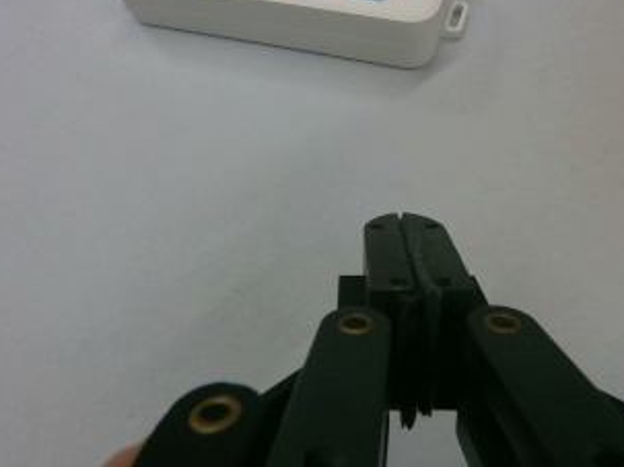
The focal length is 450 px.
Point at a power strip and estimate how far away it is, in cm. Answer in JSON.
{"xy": [375, 19], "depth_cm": 19.0}
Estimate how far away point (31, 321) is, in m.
0.17
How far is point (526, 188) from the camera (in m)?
0.18
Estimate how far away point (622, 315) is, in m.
0.16
